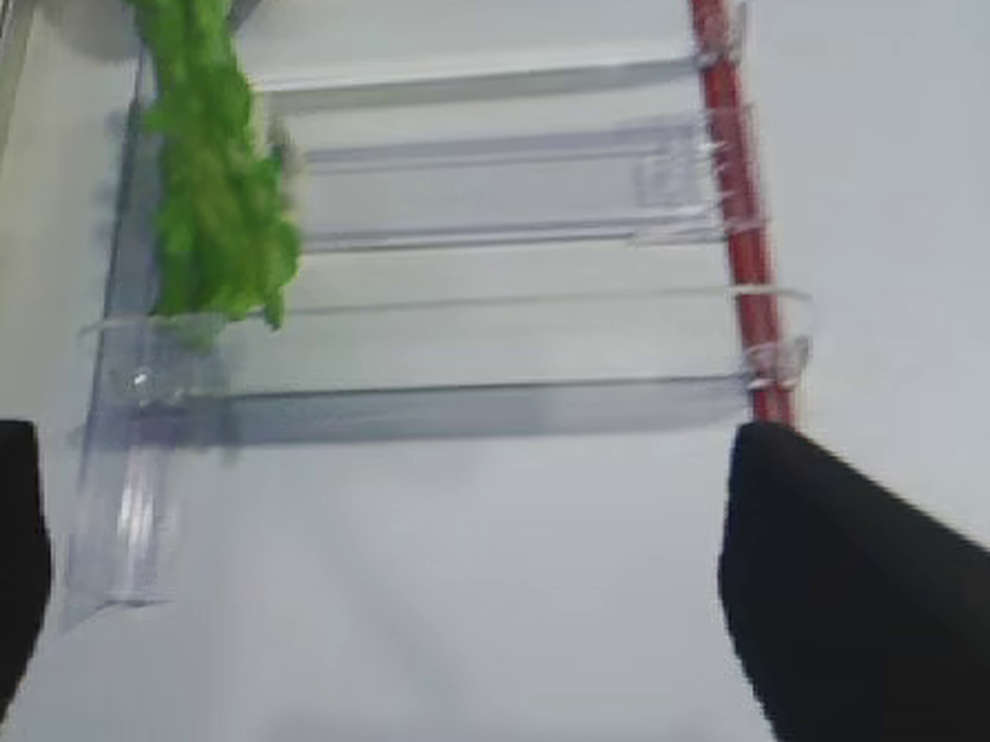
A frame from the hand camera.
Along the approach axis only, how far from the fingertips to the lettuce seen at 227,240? 123 millimeters
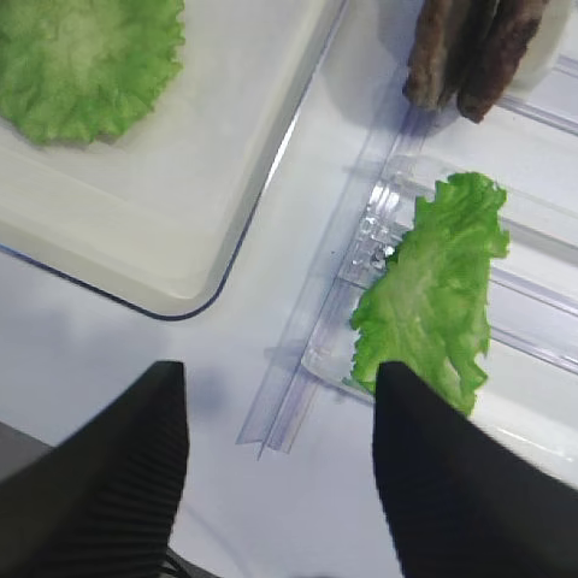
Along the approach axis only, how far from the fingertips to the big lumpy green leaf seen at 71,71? 224 millimeters
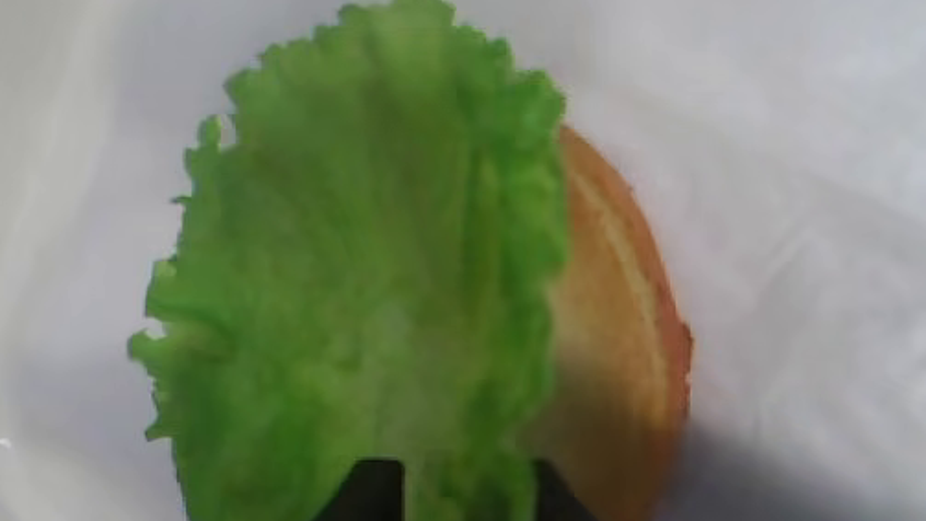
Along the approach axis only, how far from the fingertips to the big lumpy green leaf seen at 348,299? 31 millimeters
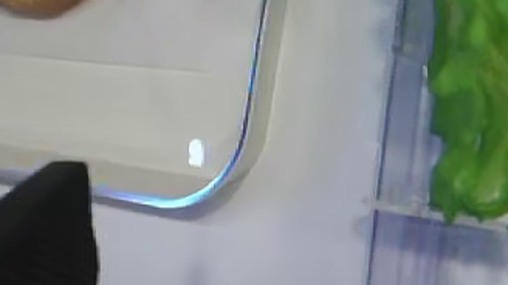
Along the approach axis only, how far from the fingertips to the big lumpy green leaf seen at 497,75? 24 millimeters
